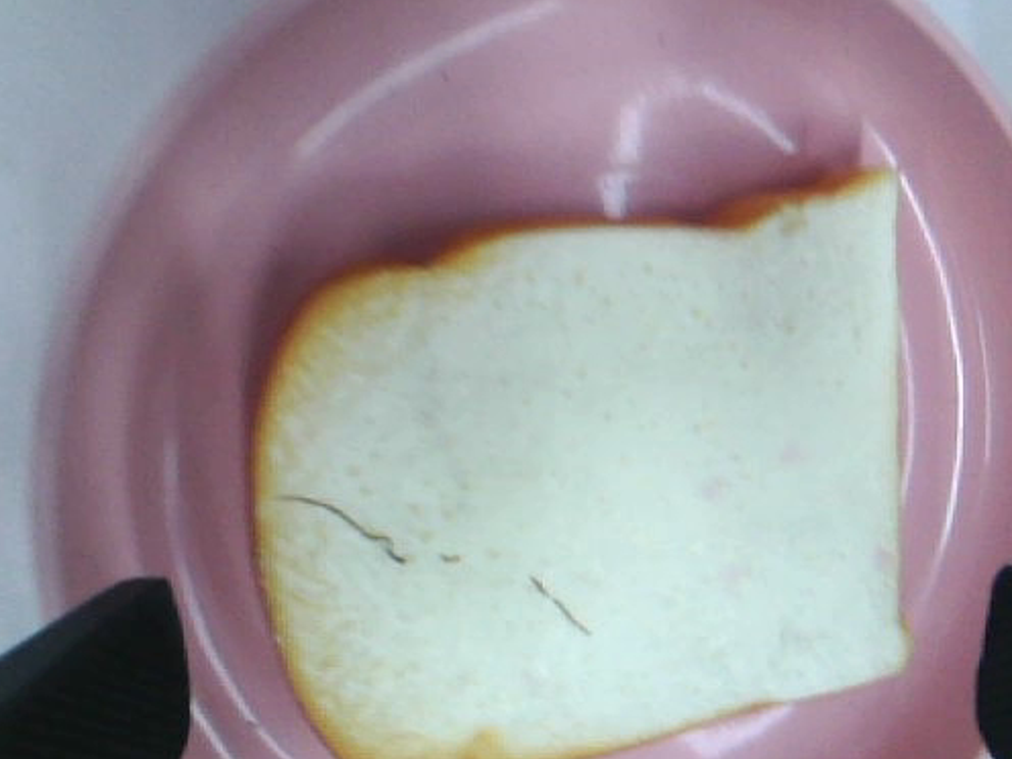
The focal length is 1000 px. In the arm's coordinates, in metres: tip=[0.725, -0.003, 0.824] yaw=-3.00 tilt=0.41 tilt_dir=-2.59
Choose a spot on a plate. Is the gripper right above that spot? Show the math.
Plate: pixel (435, 88)
Spot straight below the gripper: (448, 495)
Offset right in the picture ≈ 0.004 m
Offset up in the picture ≈ 0.069 m
Picture right, in the arm's axes = (cos(yaw), sin(yaw)) = (cos(-3.00), sin(-3.00)) = (-0.990, -0.141)
Picture up, in the arm's axes = (-sin(yaw), cos(yaw)) = (0.141, -0.990)
Move = offset right × picture right + offset up × picture up = 0.004 × (-0.990, -0.141) + 0.069 × (0.141, -0.990) = (0.006, -0.069) m
New position = tip + move = (0.725, -0.003) + (0.006, -0.069) = (0.731, -0.072) m
Length of the move = √(0.006² + (-0.069)²) = 0.069 m
Lined up (within 0.02 m)? 0.069 ≥ 0.02, so no
